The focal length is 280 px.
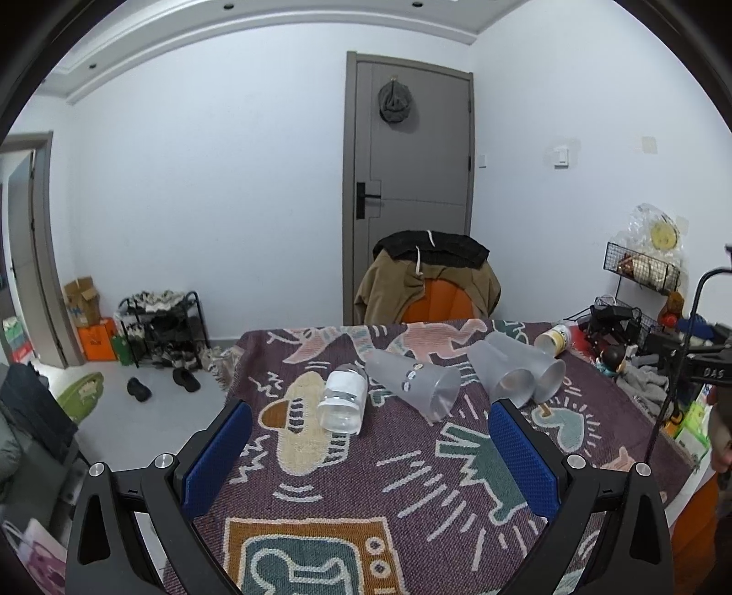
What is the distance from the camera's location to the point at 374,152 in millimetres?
1526

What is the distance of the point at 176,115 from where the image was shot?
3.752 feet

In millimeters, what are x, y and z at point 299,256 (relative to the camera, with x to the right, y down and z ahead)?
(-438, -393, 1740)

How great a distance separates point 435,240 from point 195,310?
5.229 feet

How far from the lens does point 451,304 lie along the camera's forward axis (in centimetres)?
121.0

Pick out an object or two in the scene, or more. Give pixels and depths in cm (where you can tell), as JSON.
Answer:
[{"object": "clear jar", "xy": [343, 398]}, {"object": "chair", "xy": [442, 304], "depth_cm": 122.4}, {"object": "shoe rack", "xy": [160, 325], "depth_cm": 151.8}, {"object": "yellow-white bottle", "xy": [555, 338], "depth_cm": 52.5}]

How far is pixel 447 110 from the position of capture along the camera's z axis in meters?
1.450

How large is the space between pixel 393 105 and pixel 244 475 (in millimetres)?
1803

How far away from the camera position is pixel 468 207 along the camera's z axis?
1.773 m

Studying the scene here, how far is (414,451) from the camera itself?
0.353m

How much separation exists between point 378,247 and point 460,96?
4.452 feet

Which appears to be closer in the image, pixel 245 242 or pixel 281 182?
pixel 281 182

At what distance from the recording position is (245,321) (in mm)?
1854

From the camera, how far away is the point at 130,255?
1.455 meters

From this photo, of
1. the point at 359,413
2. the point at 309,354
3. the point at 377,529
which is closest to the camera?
the point at 377,529

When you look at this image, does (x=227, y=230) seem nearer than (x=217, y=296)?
Yes

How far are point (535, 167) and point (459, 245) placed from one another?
24.44 inches

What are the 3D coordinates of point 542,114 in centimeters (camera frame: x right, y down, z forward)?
(84.6, -99.1, 89.9)
